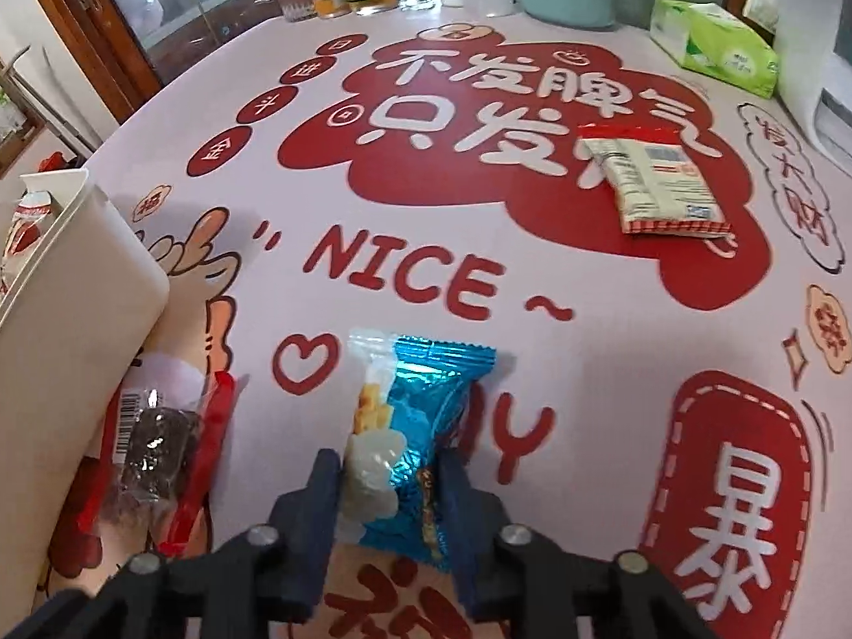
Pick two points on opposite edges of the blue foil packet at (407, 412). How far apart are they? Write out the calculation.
Real size ≈ 7.0 cm
Opposite edges: (377, 547), (424, 338)
Size in pixels = √((424 − 377)² + (547 − 338)²) = 214 px
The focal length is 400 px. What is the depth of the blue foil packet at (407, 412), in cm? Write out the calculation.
Distance from the camera = focal length × real size ÷ size in pixels = 400 × 7.0 ÷ 214 = 13.1 cm
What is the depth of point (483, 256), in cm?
17.0
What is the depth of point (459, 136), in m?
0.21
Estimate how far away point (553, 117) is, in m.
0.21
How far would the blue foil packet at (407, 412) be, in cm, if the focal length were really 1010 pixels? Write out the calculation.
Distance from the camera = focal length × real size ÷ size in pixels = 1010 × 7.0 ÷ 214 = 33.0 cm
